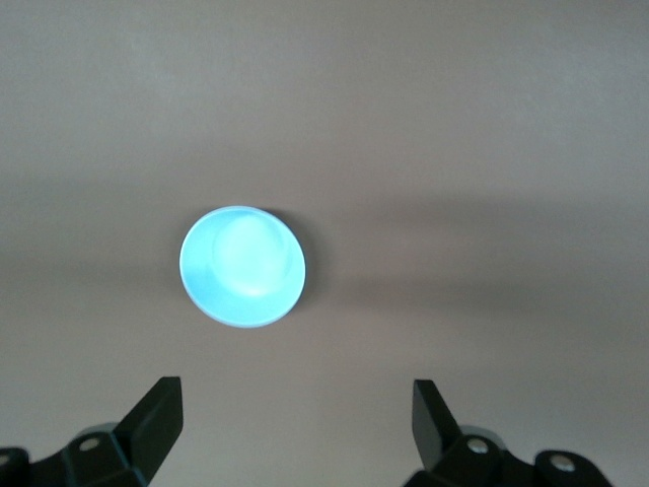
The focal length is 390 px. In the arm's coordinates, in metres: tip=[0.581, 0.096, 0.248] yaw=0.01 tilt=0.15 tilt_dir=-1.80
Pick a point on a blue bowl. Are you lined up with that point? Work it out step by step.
Blue bowl: at (241, 258)
Going straight down, the gripper lands at: (322, 240)
Gap right in the picture ≈ -0.084 m
Gap up in the picture ≈ -0.018 m
Picture right, in the arm's axes = (cos(yaw), sin(yaw)) = (cos(0.01), sin(0.01)) = (1.000, 0.010)
Picture up, in the arm's axes = (-sin(yaw), cos(yaw)) = (-0.010, 1.000)
Move = gap right × picture right + gap up × picture up = -0.084 × (1.000, 0.010) + (-0.018) × (-0.010, 1.000) = (-0.084, -0.019) m
New position = tip + move = (0.581, 0.096) + (-0.084, -0.019) = (0.497, 0.077) m
Length of the move = √((-0.084)² + (-0.019)²) = 0.086 m
Lined up (within 0.02 m)? 0.086 ≥ 0.02, so no
